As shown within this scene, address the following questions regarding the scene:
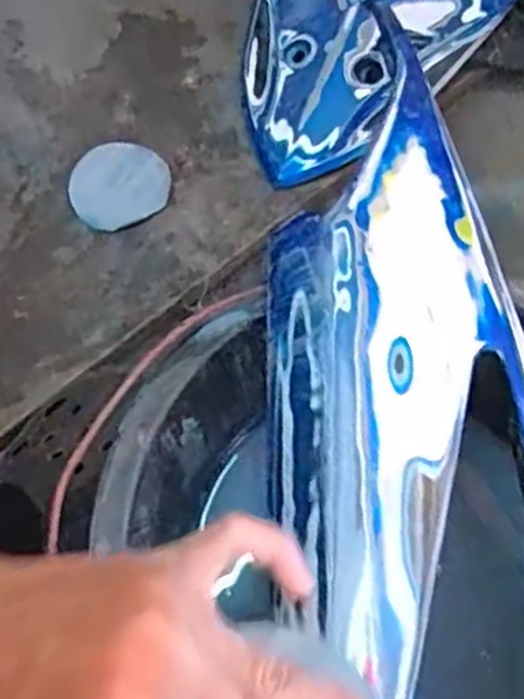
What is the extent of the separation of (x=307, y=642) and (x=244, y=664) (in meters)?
0.028

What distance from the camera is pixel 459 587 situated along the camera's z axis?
0.534 m

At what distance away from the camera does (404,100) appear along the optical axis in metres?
0.450

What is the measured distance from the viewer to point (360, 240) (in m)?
0.393

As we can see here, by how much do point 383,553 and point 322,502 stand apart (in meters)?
0.032

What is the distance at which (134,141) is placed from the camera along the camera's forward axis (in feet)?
2.547

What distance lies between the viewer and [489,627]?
52.2cm

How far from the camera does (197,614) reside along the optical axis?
0.937 feet

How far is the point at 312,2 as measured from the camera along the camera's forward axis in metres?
0.797

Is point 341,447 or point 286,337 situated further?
point 286,337

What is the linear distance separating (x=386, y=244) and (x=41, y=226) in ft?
1.429

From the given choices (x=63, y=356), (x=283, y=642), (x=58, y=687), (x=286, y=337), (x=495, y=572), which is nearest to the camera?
(x=58, y=687)

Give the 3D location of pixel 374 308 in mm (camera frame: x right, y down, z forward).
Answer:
(52, -19, 371)

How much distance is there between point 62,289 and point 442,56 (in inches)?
16.97

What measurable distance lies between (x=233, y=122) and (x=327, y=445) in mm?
509

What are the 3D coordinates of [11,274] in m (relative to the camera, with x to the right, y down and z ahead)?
(-0.224, -0.068, 0.713)

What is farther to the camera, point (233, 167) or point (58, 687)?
point (233, 167)

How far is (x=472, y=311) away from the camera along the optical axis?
1.223 feet

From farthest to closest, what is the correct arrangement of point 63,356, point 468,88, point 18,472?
point 468,88, point 63,356, point 18,472

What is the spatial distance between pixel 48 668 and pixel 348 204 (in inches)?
10.00

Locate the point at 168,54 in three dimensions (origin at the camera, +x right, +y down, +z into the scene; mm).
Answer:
(-97, -308, 819)

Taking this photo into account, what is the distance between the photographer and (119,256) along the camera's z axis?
719 millimetres

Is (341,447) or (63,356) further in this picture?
(63,356)
